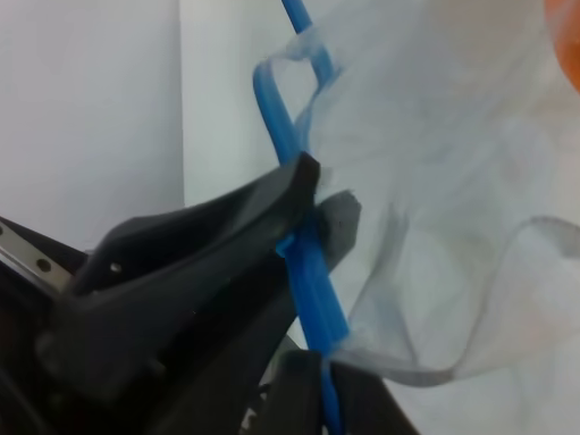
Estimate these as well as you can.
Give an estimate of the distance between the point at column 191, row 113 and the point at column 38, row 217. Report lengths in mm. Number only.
232

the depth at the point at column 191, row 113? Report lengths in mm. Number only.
813

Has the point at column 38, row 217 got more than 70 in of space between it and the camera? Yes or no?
no

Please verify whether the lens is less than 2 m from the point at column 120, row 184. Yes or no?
yes

